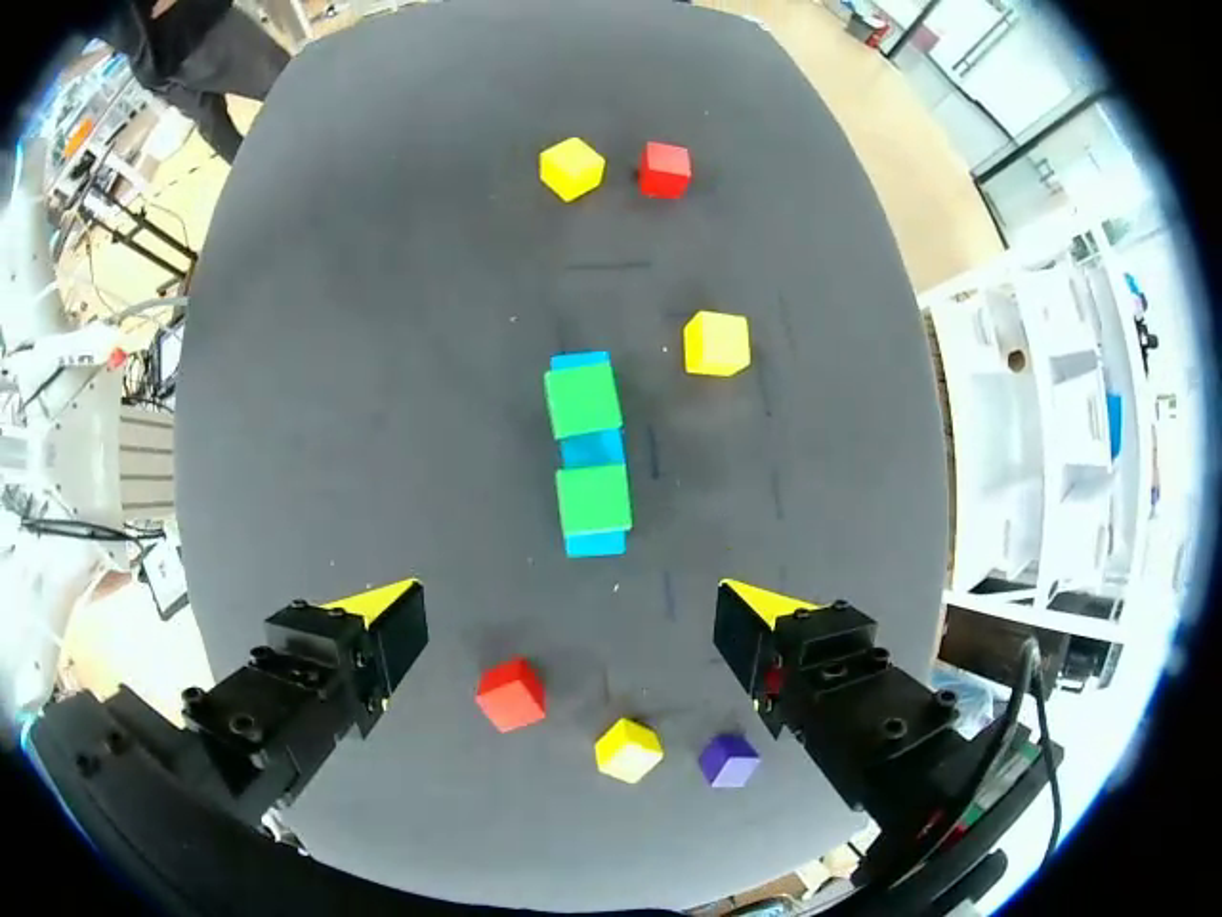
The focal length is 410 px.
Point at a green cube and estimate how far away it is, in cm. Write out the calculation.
Position in the image: (583, 402)
Edges: (549, 406), (615, 393)
Size in the image = √((615 − 549)² + (406 − 393)²) = 67 px
Actual size ≈ 2.9 cm
Depth = focal length × actual size / size in the image = 410 × 2.9 / 67 = 17.7 cm
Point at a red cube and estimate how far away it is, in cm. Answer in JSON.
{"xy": [663, 163], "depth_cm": 22.4}
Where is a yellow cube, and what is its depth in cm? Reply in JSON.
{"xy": [569, 167], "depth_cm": 21.7}
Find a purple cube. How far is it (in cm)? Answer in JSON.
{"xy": [728, 759], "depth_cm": 20.2}
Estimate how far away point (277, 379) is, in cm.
21.8
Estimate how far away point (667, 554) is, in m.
0.236
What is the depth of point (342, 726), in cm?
5.3
